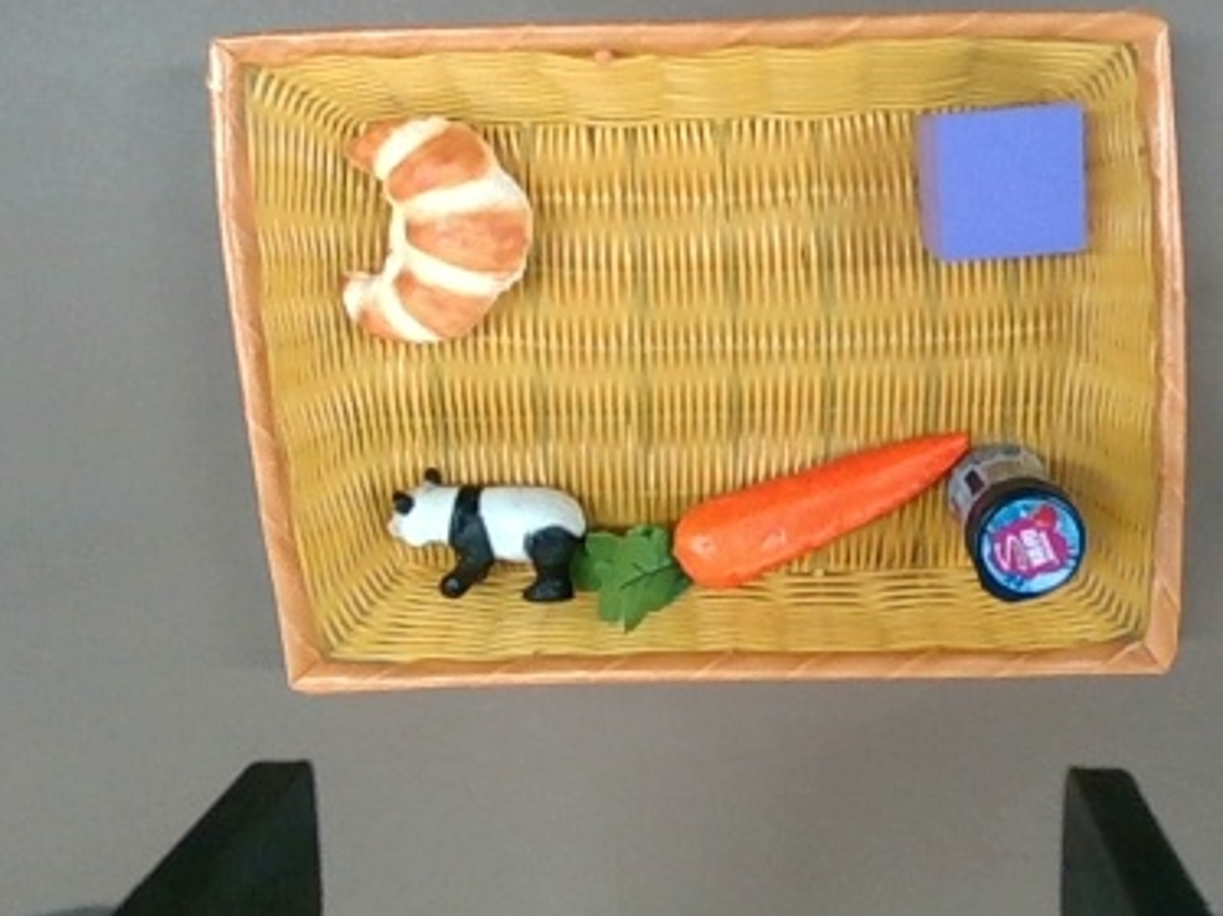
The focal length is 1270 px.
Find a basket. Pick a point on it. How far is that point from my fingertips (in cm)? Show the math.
Where the fingertips would meet: pixel (689, 843), depth ~ 16.4 cm
Basket: pixel (734, 315), depth ~ 59.1 cm
Forward = object depth - fingertip depth = 59.1 - 16.4 = 42.7 cm
Right of the fingertips ~ -0.6 cm
Down from the fingertips ~ -8.5 cm
Distance = sqrt(forward**2 + right**2 + down**2) = sqrt(42.7**2 + (-0.6)**2 + (-8.5)**2) = 43.5 cm
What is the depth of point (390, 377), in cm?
59.3
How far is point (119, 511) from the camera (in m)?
0.61
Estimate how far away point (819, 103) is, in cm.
56.5
